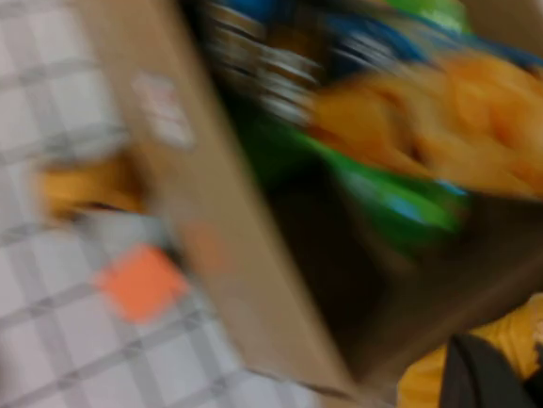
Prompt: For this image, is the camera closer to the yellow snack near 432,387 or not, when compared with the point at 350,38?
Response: yes

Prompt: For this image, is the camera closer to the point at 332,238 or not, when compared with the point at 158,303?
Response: no

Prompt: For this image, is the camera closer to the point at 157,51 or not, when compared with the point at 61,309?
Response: yes

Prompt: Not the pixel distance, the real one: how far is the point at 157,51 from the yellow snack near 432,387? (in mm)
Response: That's roughly 184 mm.

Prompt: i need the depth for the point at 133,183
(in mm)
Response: Somewhere near 364 mm.

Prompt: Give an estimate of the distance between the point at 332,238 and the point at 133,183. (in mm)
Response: 145 mm

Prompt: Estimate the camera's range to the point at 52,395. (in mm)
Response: Estimated at 333 mm.

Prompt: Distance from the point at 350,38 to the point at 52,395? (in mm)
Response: I'd say 262 mm.

